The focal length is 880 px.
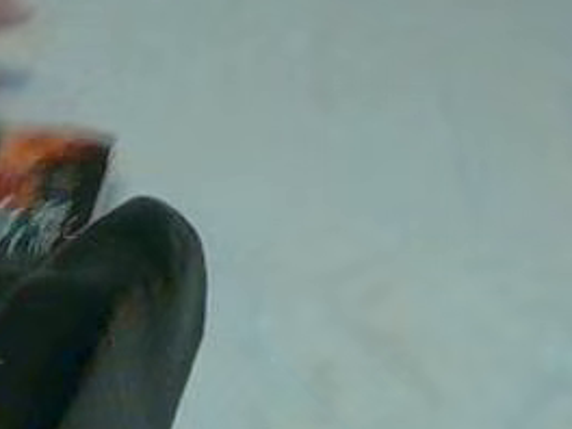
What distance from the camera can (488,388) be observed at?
1.246 feet

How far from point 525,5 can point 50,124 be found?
0.605 m

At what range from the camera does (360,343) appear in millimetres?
392

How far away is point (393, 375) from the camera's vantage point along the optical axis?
1.236 ft

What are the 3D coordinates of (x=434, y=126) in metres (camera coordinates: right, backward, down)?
(0.103, -0.608, -0.061)

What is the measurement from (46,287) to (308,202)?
0.413 metres

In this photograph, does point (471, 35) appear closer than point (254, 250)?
No

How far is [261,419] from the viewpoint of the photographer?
0.345m

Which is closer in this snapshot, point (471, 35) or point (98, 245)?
point (98, 245)

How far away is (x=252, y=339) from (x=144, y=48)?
1.044 feet

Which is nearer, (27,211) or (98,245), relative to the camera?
(98,245)

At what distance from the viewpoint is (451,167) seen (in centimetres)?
55.8

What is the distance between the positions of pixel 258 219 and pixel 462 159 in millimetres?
172

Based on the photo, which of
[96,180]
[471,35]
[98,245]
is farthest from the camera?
[471,35]

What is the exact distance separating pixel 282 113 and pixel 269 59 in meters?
0.091

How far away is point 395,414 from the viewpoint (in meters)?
0.358

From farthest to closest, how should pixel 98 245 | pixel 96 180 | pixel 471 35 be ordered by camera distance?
1. pixel 471 35
2. pixel 96 180
3. pixel 98 245

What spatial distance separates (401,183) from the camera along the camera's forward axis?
52.9cm

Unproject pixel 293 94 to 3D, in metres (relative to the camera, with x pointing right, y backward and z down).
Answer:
(0.006, -0.615, -0.083)

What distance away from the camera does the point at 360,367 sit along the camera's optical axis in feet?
1.239

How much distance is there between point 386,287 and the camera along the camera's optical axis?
1.413ft

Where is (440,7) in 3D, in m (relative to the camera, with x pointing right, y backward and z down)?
(0.155, -0.873, -0.209)

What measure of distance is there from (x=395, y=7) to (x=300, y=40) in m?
0.173
